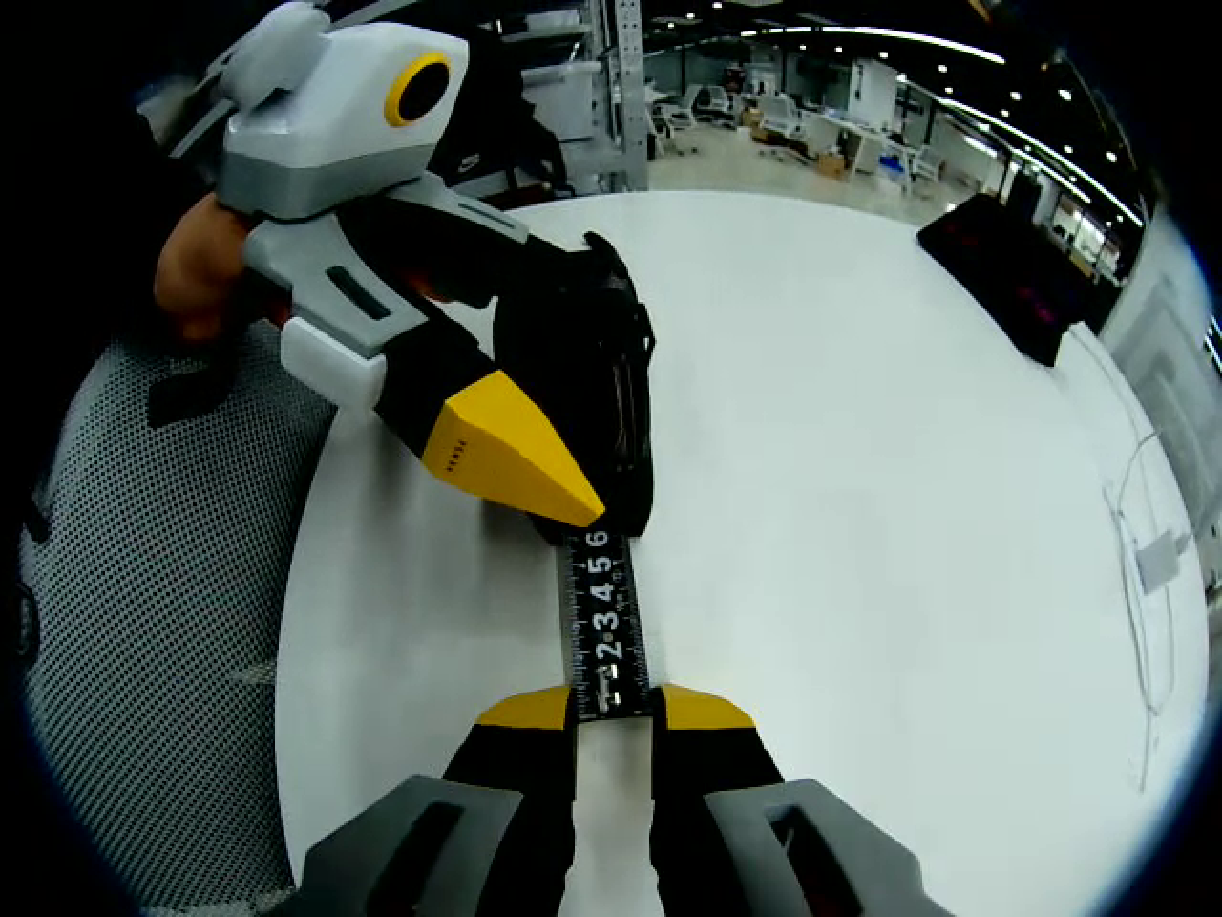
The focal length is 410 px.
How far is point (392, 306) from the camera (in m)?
0.09
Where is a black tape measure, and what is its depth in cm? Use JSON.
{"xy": [608, 673], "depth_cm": 10.8}
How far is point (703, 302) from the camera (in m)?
0.23
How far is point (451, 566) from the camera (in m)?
0.15
